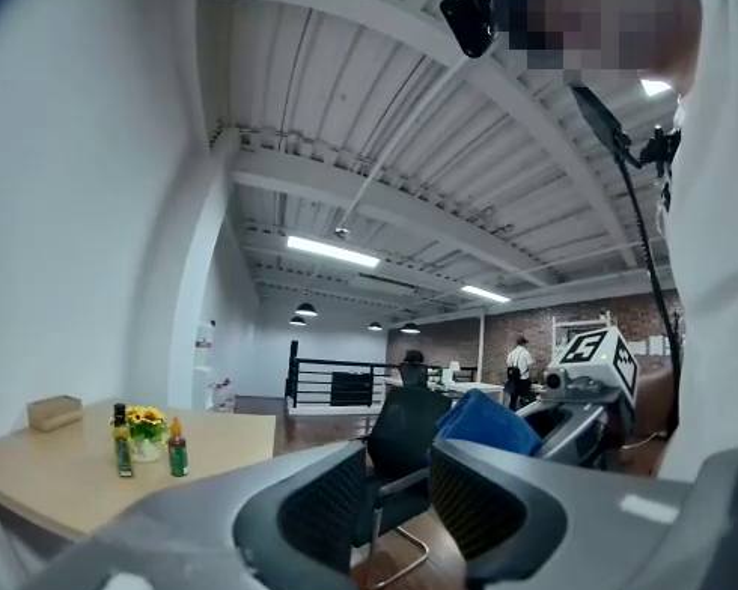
The actual distance between the spot at (315, 482) and the spot at (423, 157) is close to two hundred forty-three centimetres.
Between the spot at (523, 286) and the spot at (342, 200), the distance is three hundred seventy-nine centimetres.
From where the picture was taken, the spot at (315, 482) is about six centimetres away.
A string stretched from the spot at (381, 352) to the spot at (458, 237) would measure three hundred fifty-eight centimetres.
The depth at the spot at (381, 352) is five hundred thirty-nine centimetres.
The distance between the camera and the spot at (458, 237) comes out to two hundred sixty-three centimetres.
In terms of distance to the camera, between the spot at (523, 286) and the spot at (342, 200) the larger belongs to the spot at (523, 286).
